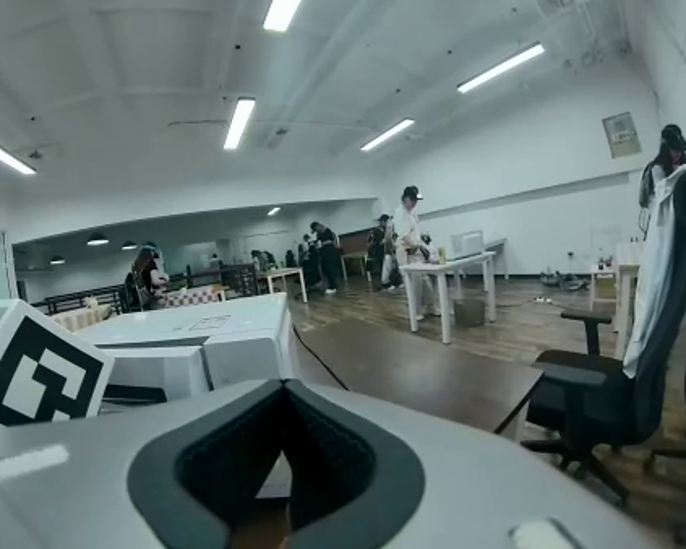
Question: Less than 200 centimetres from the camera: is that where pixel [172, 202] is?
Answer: no

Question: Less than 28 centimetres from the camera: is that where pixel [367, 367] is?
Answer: no

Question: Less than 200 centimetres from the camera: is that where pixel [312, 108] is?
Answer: no

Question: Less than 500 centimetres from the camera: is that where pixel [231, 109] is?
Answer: yes

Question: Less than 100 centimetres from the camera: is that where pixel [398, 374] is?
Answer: yes

